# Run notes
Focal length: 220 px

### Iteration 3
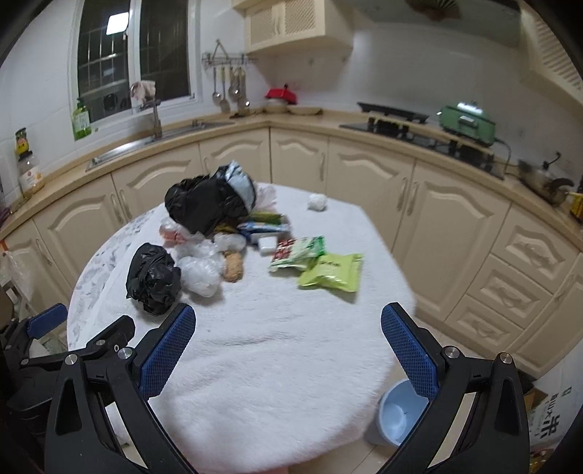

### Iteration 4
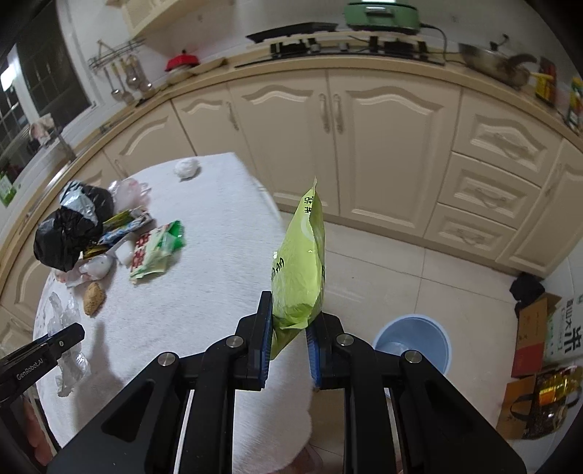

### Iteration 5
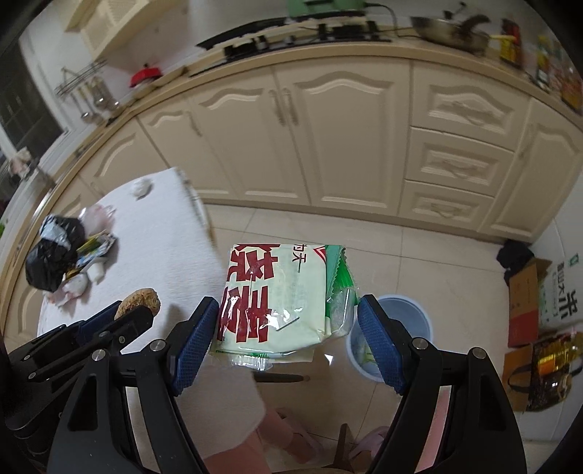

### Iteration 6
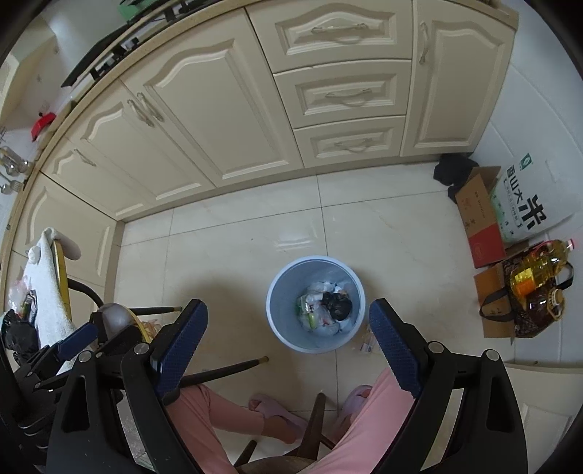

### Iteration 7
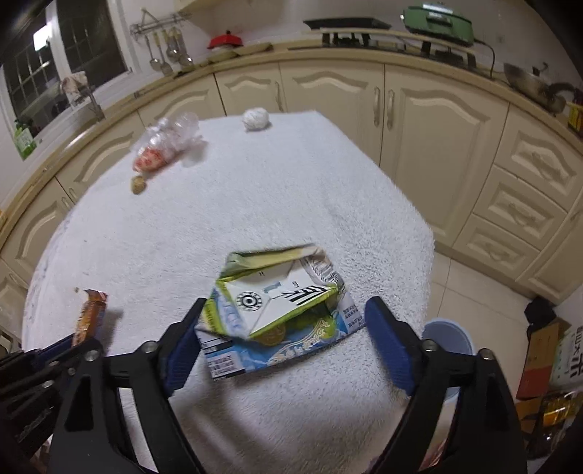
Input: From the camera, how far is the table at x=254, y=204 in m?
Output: about 0.182 m
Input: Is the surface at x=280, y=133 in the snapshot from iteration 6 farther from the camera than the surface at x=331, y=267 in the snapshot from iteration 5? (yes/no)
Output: yes
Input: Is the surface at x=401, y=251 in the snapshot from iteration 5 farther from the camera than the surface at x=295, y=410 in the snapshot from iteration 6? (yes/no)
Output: yes
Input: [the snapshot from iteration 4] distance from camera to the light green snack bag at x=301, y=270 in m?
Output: about 0.083 m
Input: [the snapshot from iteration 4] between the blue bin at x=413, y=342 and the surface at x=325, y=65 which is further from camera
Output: the blue bin at x=413, y=342
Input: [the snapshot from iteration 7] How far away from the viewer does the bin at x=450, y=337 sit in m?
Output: about 0.480 m
